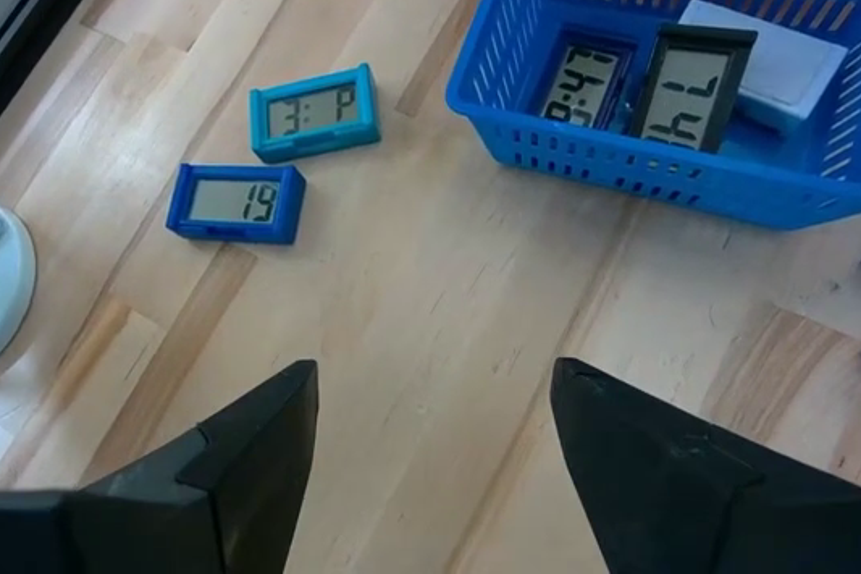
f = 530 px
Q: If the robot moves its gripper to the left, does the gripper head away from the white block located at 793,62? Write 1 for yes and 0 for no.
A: 1
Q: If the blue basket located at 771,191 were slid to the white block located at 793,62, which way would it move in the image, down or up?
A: up
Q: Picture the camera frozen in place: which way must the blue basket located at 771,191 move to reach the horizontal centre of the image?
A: left
